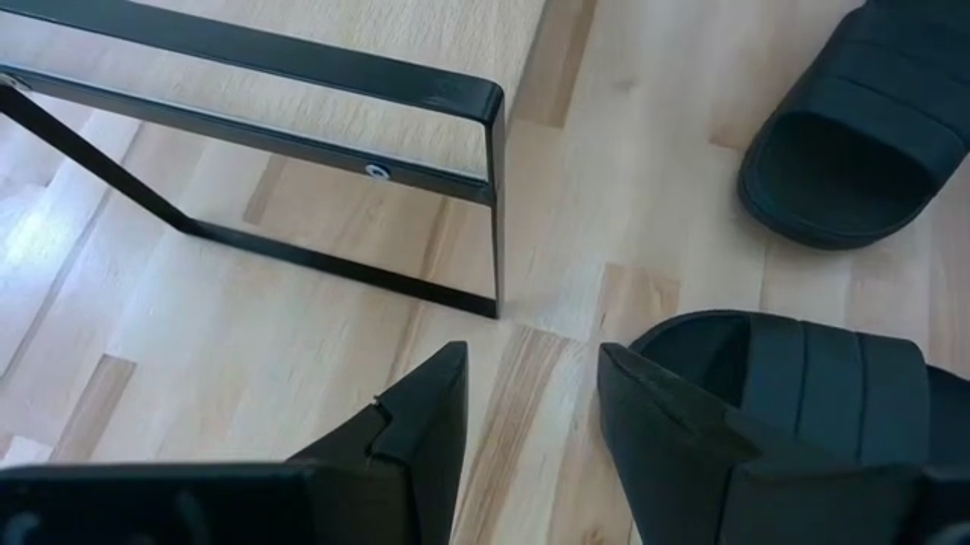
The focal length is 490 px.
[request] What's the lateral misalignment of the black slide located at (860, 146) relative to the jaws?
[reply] right: 18.9cm
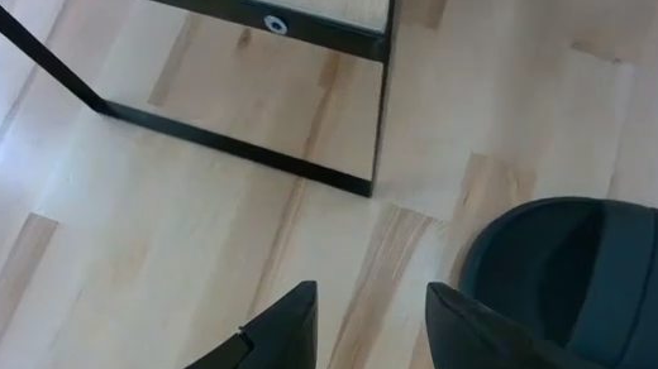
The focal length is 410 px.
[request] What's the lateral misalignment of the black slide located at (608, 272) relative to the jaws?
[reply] right: 12.1cm
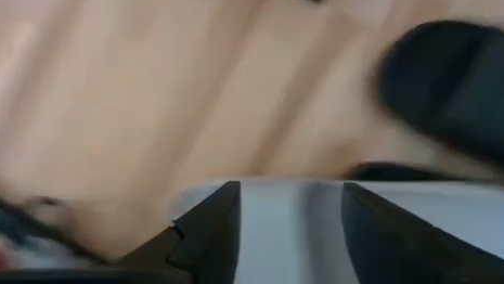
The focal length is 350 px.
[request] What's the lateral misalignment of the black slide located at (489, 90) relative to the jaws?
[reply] right: 14.2cm
